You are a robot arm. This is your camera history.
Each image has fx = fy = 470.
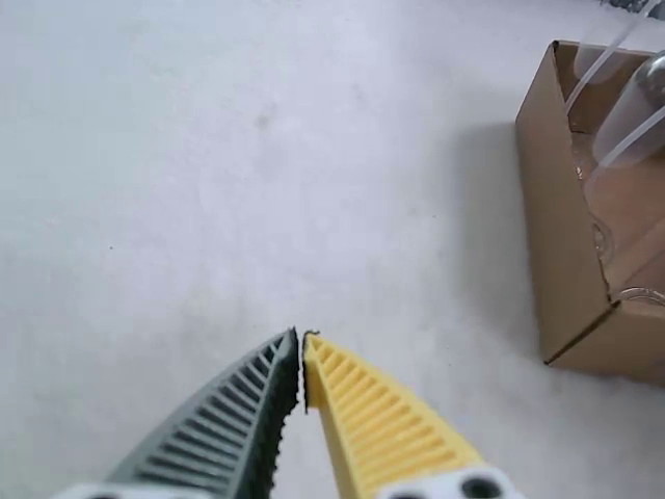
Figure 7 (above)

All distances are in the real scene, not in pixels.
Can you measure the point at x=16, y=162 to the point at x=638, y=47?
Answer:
About 16.0 in.
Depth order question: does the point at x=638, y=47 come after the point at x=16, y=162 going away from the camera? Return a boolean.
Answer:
True
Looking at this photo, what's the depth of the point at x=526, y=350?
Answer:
About 7.7 in.
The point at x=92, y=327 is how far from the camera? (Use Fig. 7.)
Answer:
About 7.4 in.
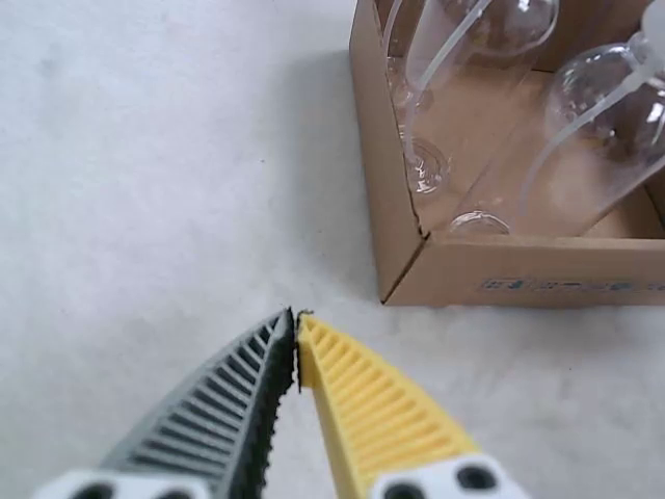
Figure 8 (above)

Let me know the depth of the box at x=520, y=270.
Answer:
About 6.5 in.
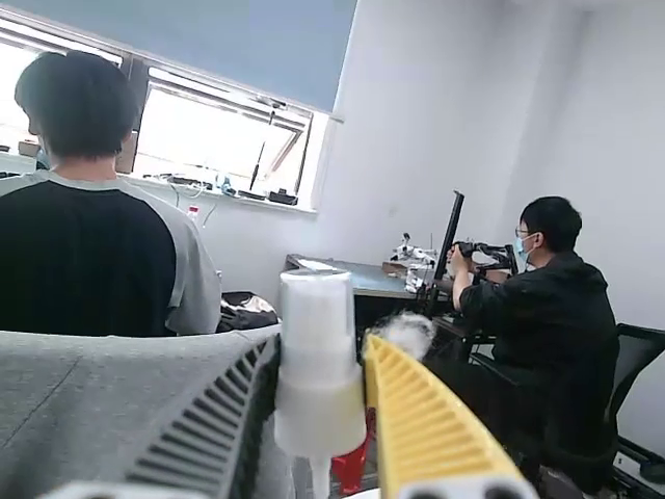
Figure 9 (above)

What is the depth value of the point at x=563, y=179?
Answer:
About 117.2 in.
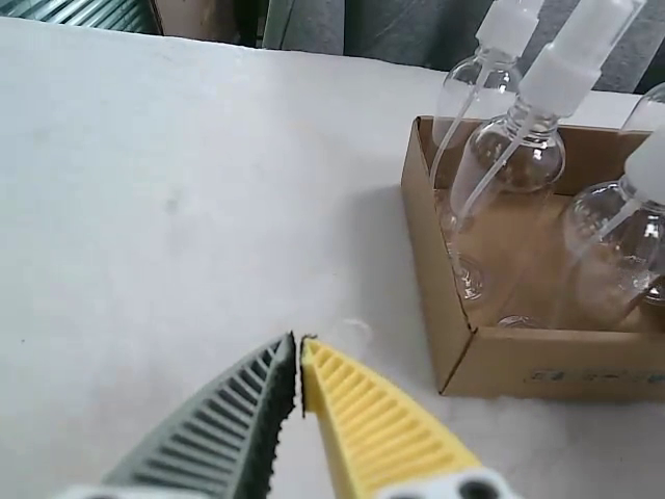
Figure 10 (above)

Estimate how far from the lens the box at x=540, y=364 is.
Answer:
About 7.5 in.
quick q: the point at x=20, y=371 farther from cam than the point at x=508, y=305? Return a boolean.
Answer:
False
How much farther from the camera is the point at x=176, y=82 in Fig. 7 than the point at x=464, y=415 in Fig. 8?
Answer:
4.2 in.
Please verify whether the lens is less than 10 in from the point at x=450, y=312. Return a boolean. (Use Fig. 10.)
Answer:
True
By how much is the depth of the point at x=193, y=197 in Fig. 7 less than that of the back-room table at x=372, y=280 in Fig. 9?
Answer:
93.3 in.
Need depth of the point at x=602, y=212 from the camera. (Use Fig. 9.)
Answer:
About 109.7 in.
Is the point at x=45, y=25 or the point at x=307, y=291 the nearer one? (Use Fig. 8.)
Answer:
The point at x=307, y=291.
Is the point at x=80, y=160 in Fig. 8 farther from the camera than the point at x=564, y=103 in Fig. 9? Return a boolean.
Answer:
False
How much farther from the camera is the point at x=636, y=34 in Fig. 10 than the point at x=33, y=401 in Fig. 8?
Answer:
10.3 in.
